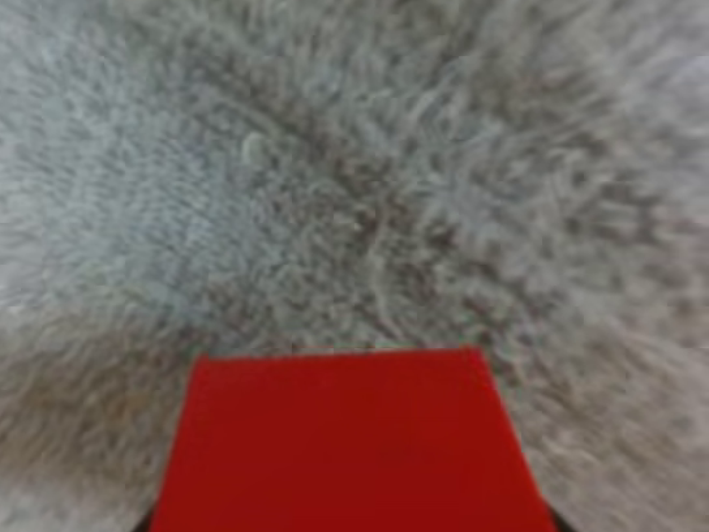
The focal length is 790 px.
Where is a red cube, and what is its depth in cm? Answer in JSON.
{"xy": [331, 475], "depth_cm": 9.3}
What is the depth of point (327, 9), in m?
0.104
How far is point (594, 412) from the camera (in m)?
0.135
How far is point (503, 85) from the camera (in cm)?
10.7
